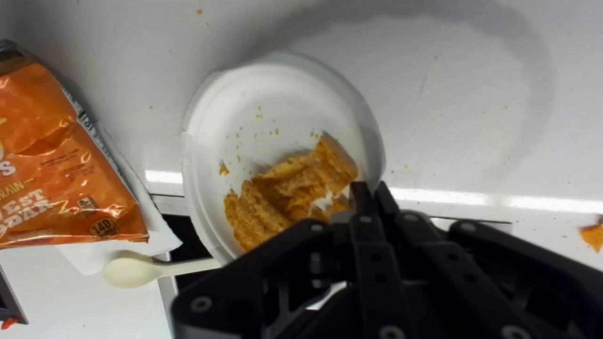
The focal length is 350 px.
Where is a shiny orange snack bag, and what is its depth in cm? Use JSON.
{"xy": [65, 173], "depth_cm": 24.4}
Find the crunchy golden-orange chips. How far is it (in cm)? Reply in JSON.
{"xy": [292, 188], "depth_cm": 18.6}
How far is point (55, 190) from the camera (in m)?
0.24
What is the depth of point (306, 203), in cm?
18.5
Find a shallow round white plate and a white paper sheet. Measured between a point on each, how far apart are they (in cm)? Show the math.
Shallow round white plate: at (288, 101), depth ≈ 17.9 cm
White paper sheet: at (160, 240), depth ≈ 30.3 cm
Gap across the image ≈ 15.3 cm
Depth gap = 30.3 - 17.9 = 12.4 cm
Straight-line distance = √(gap across the image² + depth gap²) = √(15.3² + 12.4²) = 19.7 cm
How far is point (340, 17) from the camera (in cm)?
20.5
